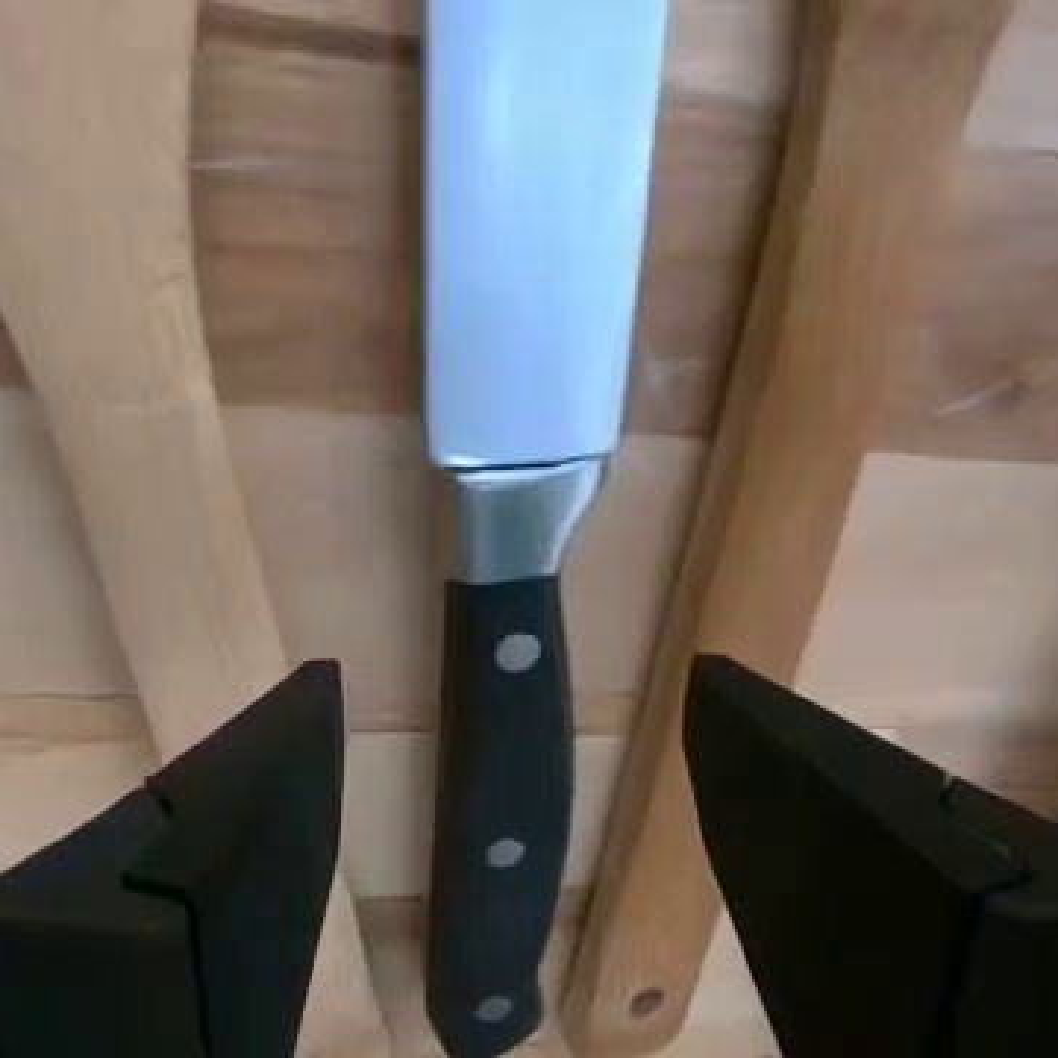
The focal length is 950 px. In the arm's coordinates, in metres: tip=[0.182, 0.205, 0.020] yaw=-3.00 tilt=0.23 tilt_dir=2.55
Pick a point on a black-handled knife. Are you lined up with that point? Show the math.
Black-handled knife: pixel (506, 589)
Going straight down, the gripper lands at: (486, 574)
Gap right in the picture ≈ 0.004 m
Gap up in the picture ≈ -0.003 m
Picture right, in the arm's axes = (cos(yaw), sin(yaw)) = (cos(-3.00), sin(-3.00)) = (-0.990, -0.141)
Picture up, in the arm's axes = (-sin(yaw), cos(yaw)) = (0.141, -0.990)
Move = gap right × picture right + gap up × picture up = 0.004 × (-0.990, -0.141) + (-0.003) × (0.141, -0.990) = (-0.004, 0.002) m
Target = tip + move = (0.182, 0.205) + (-0.004, 0.002) = (0.178, 0.207) m
Distance to move = √((-0.004)² + 0.002²) = 0.004 m
Lined up (within 0.02 m)? 0.004 < 0.02, so yes
